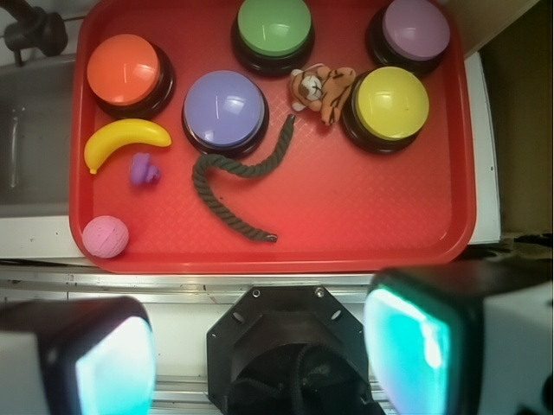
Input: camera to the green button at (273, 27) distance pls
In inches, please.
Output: 10.5 in
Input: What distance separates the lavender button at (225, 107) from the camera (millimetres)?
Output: 259 mm
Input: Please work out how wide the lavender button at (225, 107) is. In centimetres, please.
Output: 7.6 cm
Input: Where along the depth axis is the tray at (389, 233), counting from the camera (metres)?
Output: 0.294 m
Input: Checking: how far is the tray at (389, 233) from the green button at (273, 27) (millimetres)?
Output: 236 mm
